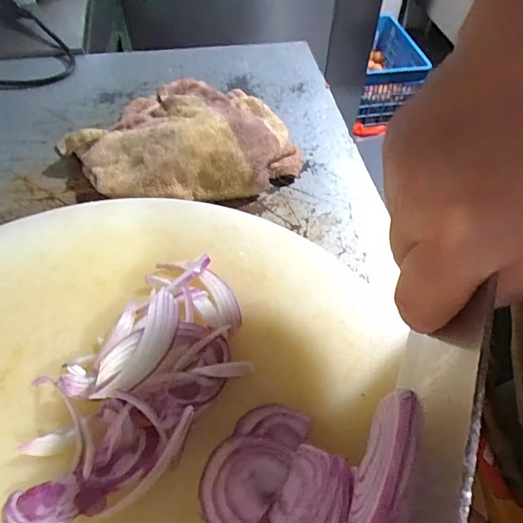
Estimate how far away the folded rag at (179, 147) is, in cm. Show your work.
Edges: (55, 147), (302, 154)
Real size ~ 26.2 cm
Size in the image = sqrt((302 - 55)**2 + (154 - 147)**2) = 247 px
Focal length ~ 430 px
Distance = focal length * real size / size in the image = 430 * 26.2 / 247 = 45.6 cm
